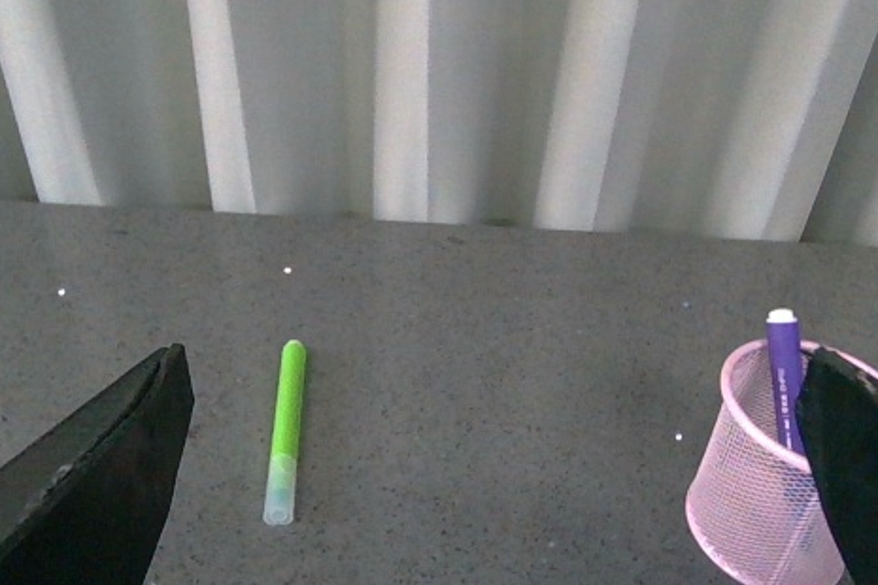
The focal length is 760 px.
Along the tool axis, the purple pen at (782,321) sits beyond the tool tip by 22.3 cm.
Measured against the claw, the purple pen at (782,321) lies right.
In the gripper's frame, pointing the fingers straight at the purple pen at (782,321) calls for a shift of 17.4 cm right and 16.3 cm down.
